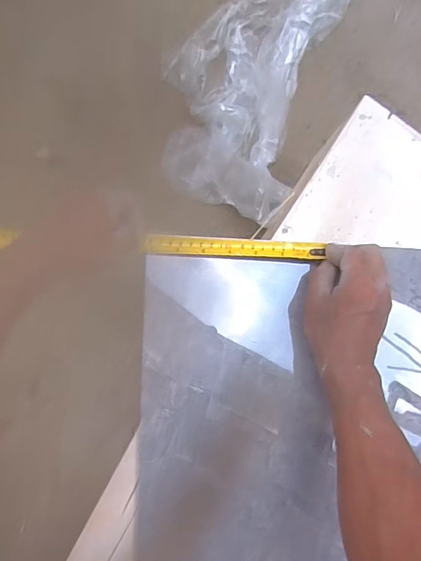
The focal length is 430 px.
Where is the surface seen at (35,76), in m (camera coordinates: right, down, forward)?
(-0.248, -0.280, 0.668)

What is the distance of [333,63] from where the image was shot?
2.291 feet

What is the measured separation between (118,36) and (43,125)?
164 mm

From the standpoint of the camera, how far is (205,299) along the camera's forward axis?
1.390 ft

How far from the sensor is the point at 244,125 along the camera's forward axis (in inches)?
24.93

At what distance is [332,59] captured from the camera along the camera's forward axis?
0.699 m

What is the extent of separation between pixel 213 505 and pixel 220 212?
41.2 centimetres

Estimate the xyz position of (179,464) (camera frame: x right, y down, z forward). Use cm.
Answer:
(-3.0, 18.4, 40.2)

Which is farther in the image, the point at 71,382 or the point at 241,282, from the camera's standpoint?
the point at 71,382

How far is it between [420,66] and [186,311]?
0.568m

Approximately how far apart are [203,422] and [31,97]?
528 millimetres

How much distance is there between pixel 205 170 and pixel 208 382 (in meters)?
0.348

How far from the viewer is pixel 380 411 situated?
33.9cm

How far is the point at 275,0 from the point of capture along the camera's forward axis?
2.212 feet

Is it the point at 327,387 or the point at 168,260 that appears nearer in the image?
the point at 327,387

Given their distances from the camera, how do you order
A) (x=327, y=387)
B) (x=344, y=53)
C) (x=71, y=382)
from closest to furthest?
(x=327, y=387) < (x=71, y=382) < (x=344, y=53)

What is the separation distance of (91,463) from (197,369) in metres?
0.221

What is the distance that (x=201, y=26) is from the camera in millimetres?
698

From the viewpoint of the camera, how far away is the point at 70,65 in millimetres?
672

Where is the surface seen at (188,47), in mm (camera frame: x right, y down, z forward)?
(-32, -328, 689)

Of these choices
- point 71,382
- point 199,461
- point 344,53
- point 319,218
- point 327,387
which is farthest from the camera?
point 344,53

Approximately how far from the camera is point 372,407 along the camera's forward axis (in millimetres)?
338

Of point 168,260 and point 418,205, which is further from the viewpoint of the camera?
point 418,205
